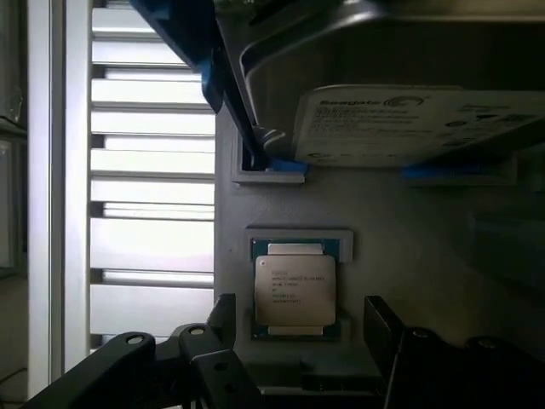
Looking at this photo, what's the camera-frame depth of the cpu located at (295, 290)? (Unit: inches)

~6.9 inches

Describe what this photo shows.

A square computer processor sits in a grey holder on a grey surface, with black gripper parts at the bottom of the view. A metal hard drive with a printed label is at the upper right, near some blue parts. On the left, bright light falls on a row of pale slats beside a metal frame.

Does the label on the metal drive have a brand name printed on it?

Yes, the name Seagate is printed on the label.

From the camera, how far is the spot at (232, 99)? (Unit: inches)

~3.1 inches

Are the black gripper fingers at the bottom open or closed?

The gripper fingers are open, with a gap between them.

